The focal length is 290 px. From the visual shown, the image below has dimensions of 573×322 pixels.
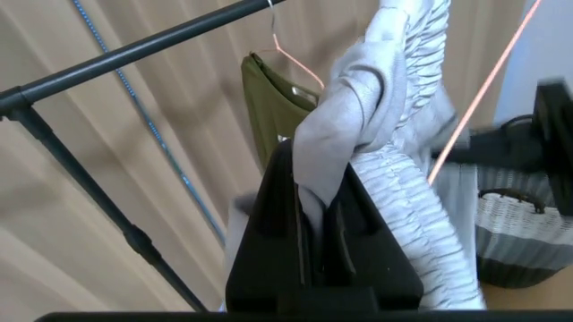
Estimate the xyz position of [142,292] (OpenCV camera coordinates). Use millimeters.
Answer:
(-453, 421, 929)

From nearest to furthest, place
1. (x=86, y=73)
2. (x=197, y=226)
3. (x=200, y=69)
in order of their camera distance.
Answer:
(x=86, y=73) < (x=200, y=69) < (x=197, y=226)

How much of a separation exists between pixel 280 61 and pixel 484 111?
1125mm

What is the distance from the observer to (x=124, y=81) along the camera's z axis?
59.5 cm

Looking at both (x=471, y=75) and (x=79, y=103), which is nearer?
(x=79, y=103)

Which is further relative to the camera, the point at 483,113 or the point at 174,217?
the point at 483,113

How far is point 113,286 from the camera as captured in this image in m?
0.869

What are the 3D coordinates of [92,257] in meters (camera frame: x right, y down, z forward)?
(-0.523, 0.259, 0.789)

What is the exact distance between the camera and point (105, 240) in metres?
0.760

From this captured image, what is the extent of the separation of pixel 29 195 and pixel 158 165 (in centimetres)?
27.7

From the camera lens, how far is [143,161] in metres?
0.699

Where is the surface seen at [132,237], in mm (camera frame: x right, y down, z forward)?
(-264, 132, 507)

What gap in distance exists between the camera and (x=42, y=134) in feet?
1.238

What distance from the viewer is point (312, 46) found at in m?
0.751

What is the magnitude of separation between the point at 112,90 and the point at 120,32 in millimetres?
117

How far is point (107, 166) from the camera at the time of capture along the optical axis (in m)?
0.680

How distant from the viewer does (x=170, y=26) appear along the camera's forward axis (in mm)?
597

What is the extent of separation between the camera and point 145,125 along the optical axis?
65.8 centimetres

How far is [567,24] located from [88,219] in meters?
1.640

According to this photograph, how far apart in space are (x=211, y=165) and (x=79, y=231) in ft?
1.209

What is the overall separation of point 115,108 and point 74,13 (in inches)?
7.24

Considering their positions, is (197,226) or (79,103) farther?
(197,226)

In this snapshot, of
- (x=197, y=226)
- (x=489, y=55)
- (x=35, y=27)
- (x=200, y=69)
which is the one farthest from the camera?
(x=489, y=55)
